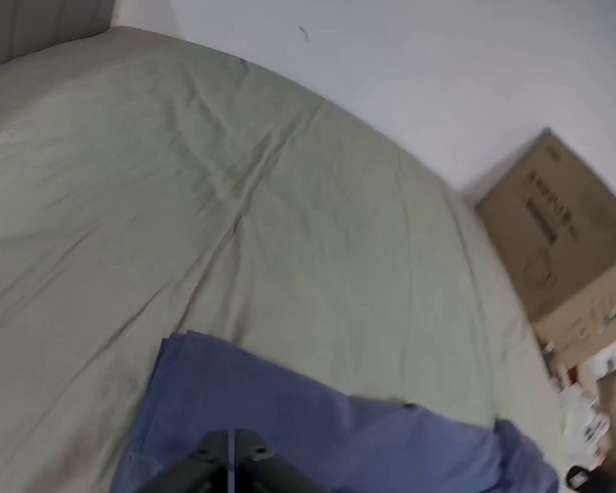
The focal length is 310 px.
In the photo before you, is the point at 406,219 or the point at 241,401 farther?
the point at 406,219

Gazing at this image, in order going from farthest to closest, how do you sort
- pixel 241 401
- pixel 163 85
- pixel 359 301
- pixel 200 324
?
pixel 163 85
pixel 359 301
pixel 200 324
pixel 241 401

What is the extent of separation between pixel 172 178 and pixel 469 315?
529 millimetres

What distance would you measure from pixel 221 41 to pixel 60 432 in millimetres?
1075

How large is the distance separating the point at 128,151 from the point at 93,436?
0.312 m

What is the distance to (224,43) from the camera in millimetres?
861

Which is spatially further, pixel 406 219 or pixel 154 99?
pixel 406 219

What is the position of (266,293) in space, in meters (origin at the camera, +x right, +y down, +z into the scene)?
(-0.038, 0.044, 0.286)

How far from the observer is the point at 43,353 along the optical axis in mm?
142

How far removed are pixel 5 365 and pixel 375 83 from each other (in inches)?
44.62

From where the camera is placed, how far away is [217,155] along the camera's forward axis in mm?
402

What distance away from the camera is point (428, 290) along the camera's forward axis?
48.2 cm

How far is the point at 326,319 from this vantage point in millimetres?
310

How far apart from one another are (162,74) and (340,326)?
0.574 metres

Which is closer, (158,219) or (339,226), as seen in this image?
(158,219)

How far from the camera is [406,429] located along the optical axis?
0.880ft

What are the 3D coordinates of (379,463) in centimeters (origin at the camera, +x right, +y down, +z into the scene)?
(7.5, 18.6, 23.2)

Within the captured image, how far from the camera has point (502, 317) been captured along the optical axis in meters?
0.662

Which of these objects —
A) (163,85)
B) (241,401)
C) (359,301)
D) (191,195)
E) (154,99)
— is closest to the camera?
(241,401)

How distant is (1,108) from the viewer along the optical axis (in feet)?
0.859

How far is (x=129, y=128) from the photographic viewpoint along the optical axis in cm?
35.3

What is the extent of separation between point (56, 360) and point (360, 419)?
25.0 cm

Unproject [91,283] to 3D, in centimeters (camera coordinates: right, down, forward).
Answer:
(-16.2, 2.3, 19.6)
